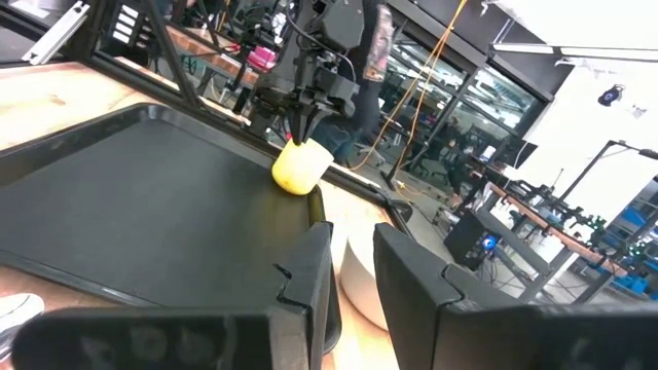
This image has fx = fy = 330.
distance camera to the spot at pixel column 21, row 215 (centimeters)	28.0
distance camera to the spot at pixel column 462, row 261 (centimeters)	326.4
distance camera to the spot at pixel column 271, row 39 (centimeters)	167.5
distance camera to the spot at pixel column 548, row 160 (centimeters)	389.1
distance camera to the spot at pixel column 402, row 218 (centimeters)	78.2
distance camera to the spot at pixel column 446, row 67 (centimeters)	432.7
